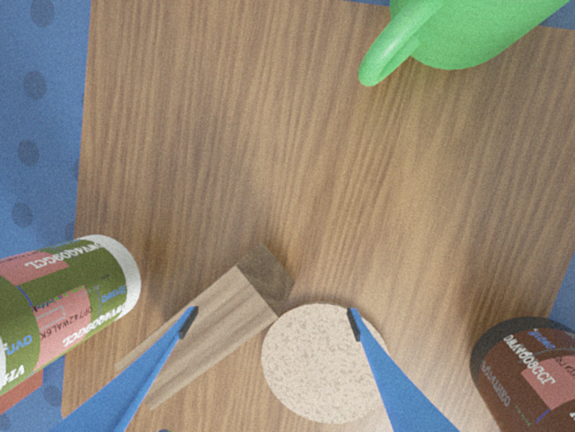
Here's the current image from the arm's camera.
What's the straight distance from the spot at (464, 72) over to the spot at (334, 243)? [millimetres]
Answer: 125 mm.
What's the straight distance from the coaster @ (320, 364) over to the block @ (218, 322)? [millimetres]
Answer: 88 mm.
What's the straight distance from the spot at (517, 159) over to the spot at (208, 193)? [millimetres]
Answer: 192 mm.
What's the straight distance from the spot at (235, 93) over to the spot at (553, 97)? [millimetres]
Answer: 184 mm.
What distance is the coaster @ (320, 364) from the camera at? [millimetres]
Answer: 221 mm.
